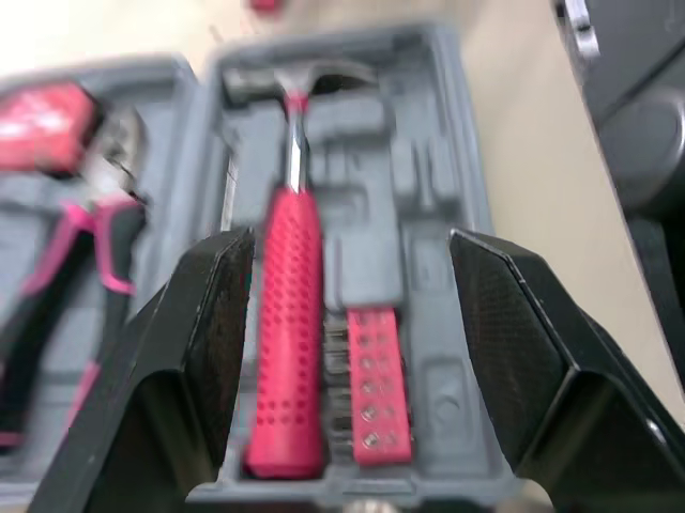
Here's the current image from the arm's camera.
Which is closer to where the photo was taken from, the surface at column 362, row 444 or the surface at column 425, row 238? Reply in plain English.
In the comparison between the surface at column 362, row 444 and the surface at column 425, row 238, the closer to the camera is the surface at column 362, row 444.
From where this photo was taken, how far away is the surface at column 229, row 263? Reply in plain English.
The image puts the surface at column 229, row 263 at a depth of 77mm.
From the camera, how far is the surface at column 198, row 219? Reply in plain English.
The image puts the surface at column 198, row 219 at a depth of 178mm.
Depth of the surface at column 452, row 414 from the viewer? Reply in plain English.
In camera coordinates, the surface at column 452, row 414 has a depth of 140mm.
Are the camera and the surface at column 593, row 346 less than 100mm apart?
yes
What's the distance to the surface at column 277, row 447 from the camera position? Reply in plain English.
Seen from the camera, the surface at column 277, row 447 lies at a depth of 131mm.
